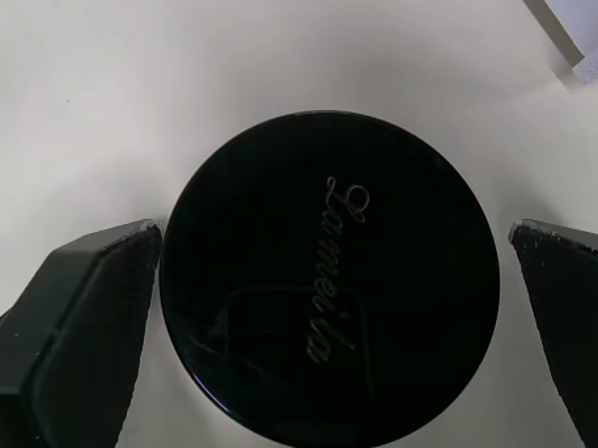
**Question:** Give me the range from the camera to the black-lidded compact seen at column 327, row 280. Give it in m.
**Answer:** roughly 0.08 meters

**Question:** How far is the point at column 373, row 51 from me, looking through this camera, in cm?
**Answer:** roughly 12 centimeters

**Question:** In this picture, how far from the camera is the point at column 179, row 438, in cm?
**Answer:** roughly 9 centimeters

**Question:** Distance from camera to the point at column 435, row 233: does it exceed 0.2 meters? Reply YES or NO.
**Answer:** NO

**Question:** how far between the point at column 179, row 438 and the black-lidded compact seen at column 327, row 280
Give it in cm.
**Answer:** roughly 4 centimeters

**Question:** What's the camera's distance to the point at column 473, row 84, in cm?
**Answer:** roughly 12 centimeters

